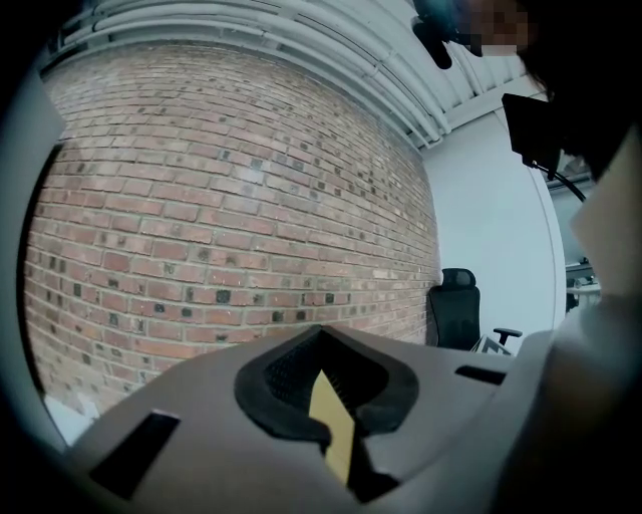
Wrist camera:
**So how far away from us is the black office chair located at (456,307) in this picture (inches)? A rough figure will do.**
Looks like 36 in.

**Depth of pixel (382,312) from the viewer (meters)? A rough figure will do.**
The camera is 0.75 m from pixel (382,312).

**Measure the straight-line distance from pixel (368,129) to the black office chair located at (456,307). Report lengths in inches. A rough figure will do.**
It comes to 61 in.

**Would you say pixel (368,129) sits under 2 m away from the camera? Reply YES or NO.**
YES.

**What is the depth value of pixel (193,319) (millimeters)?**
I'd say 342 mm.

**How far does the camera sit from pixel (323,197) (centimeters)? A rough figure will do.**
Looks like 62 cm.

